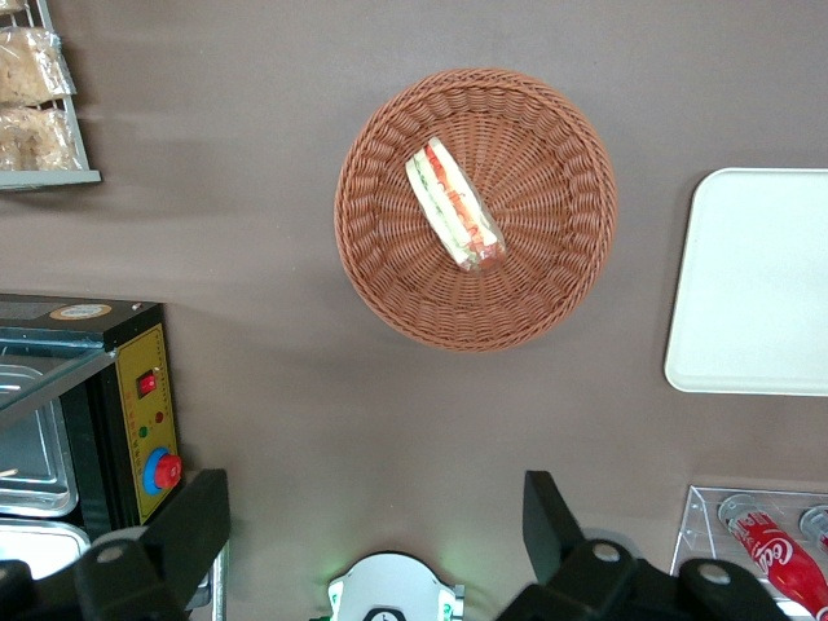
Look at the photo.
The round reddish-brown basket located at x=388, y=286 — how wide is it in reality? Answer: 11.4 inches.
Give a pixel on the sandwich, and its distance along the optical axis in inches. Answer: x=452, y=208, 18.7 inches
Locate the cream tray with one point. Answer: x=762, y=286
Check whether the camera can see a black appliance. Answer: Yep.
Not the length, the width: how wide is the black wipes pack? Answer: I don't see a black wipes pack.
